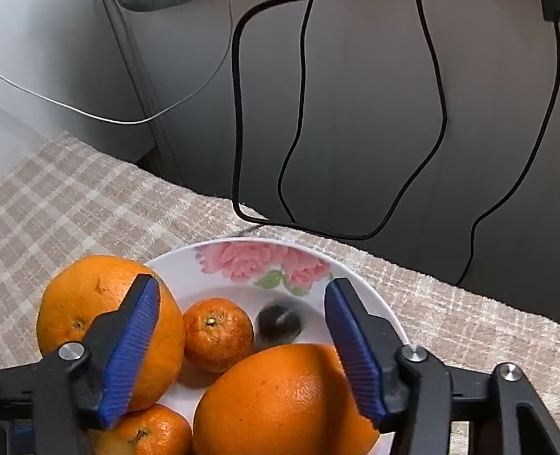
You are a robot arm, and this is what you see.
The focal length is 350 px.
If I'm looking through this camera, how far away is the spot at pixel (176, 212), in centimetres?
25.9cm

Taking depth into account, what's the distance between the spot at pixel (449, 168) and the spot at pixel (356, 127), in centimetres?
9.6cm

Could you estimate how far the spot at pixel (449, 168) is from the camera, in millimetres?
289mm

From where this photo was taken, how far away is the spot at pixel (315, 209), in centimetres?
43.0cm

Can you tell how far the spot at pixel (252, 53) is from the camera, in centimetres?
31.5cm

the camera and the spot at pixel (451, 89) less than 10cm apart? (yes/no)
no

